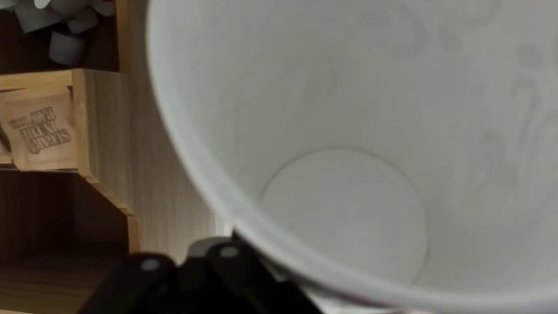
Query: Does pixel <27, 125> or pixel <107, 33> sit farther from the camera?
Result: Pixel <107, 33>
Query: Does pixel <19, 220> or pixel <452, 192> sit farther from the camera?
Result: Pixel <19, 220>
Query: Does pixel <15, 201> or pixel <215, 262> sit farther from the camera?
Result: Pixel <15, 201>
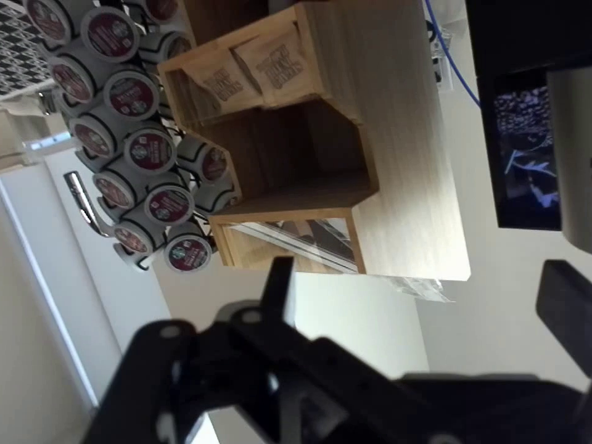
Query: Does pixel <309, 20> or pixel <222, 161> sit farther from the camera?
Result: Pixel <222, 161>
Query: Does pixel <16, 361> or pixel <506, 323> sit farther from the camera?
Result: Pixel <16, 361>
Query: Does pixel <361, 74> or pixel <405, 364> sit farther from the camera?
Result: Pixel <405, 364>
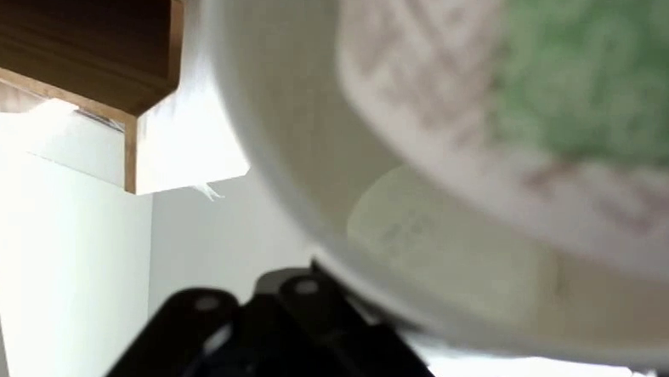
Query: Does pixel <93, 87> or pixel <29, 233> sit farther from the camera?
Result: Pixel <29, 233>
Query: Does pixel <167, 139> or pixel <221, 372> sit farther from the camera?
Result: Pixel <167, 139>
Query: Does pixel <51, 221> or pixel <137, 323> sit farther from the camera?
Result: Pixel <137, 323>
